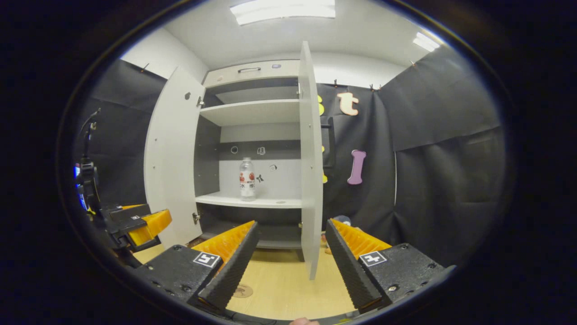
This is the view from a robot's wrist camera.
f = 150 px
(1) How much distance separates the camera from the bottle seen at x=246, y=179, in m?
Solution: 0.590 metres.
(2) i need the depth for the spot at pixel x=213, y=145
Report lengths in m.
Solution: Estimated at 0.722 metres.
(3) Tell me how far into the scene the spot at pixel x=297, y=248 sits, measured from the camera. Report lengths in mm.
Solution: Roughly 524 millimetres.
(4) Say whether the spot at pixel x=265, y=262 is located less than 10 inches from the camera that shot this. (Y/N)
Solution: N
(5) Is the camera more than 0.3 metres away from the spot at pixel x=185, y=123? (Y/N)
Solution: Y
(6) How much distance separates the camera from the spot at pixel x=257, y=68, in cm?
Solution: It's about 52.3 centimetres away.
